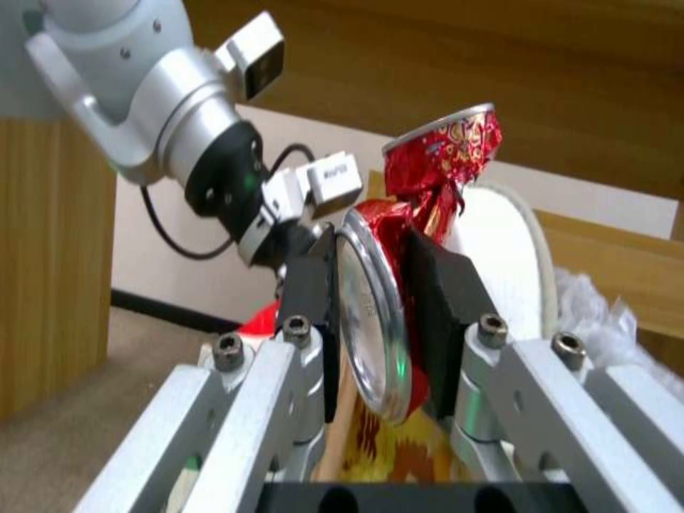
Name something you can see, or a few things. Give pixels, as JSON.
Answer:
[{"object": "crushed red can", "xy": [389, 285]}]

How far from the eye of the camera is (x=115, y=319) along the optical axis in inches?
44.93

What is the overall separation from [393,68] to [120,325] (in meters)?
1.03

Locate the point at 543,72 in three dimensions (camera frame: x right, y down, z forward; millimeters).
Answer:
(422, -295, 733)

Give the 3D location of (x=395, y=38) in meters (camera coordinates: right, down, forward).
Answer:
(0.109, -0.358, 0.755)

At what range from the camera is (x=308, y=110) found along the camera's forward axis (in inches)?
31.59

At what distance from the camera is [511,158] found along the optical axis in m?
0.77

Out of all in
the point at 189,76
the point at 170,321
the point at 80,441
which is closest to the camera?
the point at 189,76

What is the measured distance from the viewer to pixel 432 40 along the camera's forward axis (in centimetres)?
74.7

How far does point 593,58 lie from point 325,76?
1.842ft

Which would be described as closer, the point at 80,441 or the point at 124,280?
the point at 80,441

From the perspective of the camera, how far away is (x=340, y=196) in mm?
248

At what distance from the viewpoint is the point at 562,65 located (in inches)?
28.50

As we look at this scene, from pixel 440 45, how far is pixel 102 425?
0.96 m

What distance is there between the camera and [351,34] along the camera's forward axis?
76.3cm

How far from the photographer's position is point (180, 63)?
0.23m

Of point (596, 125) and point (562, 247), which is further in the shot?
point (596, 125)

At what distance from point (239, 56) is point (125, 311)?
1216 millimetres
